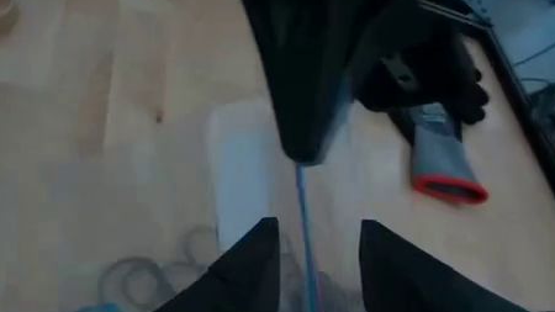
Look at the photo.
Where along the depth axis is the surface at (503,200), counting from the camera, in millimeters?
Roughly 447 millimeters.

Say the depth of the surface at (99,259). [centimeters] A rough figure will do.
Approximately 25 centimeters.

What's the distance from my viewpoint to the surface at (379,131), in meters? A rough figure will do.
0.42 meters, roughly.

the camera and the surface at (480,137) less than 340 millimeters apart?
No.

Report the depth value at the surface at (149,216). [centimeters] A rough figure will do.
The camera is 27 centimeters from the surface at (149,216).

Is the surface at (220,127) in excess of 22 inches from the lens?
No.

